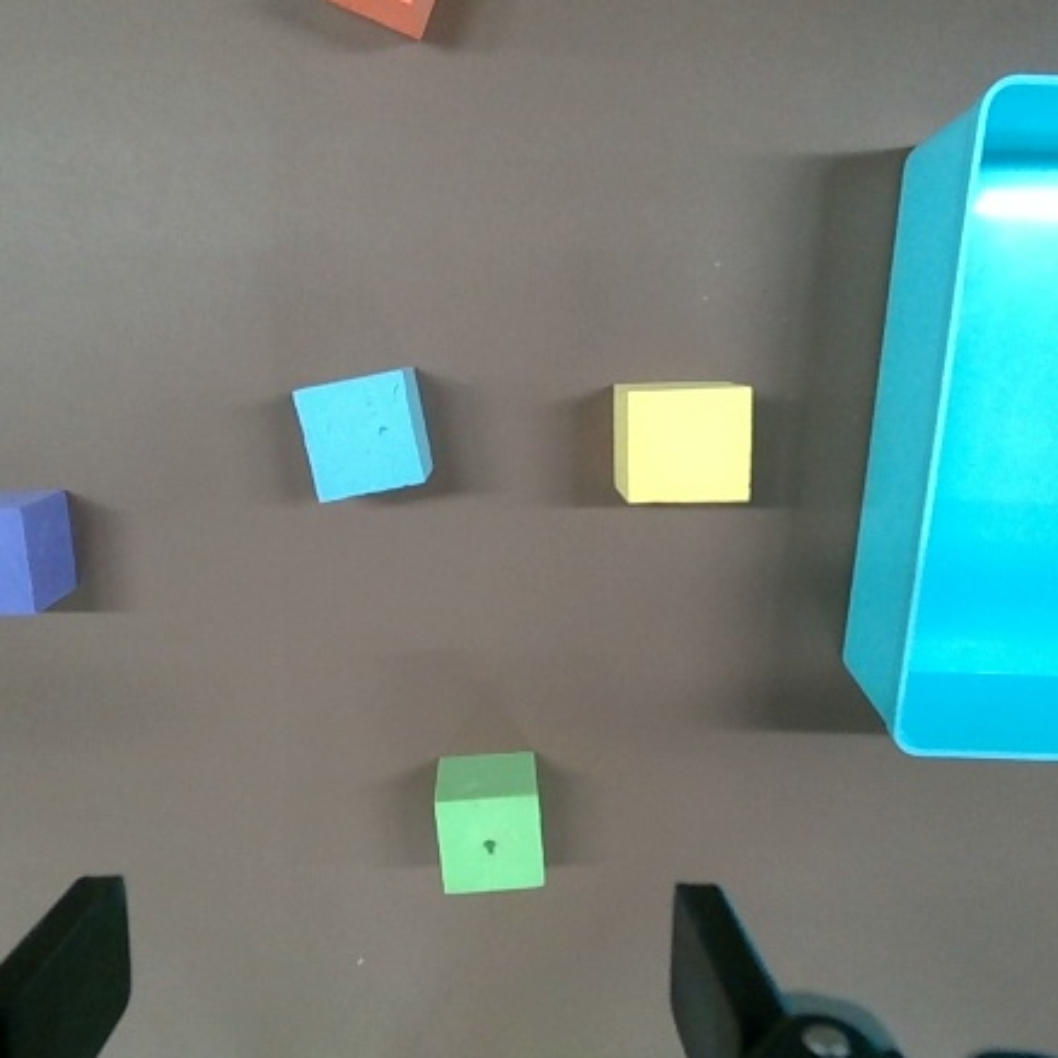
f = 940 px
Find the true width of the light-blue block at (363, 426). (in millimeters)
62 mm
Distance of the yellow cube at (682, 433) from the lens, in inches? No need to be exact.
19 in
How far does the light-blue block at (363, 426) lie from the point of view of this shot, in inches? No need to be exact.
19 in
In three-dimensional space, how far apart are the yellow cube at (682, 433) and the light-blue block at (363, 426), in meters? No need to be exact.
0.16 m
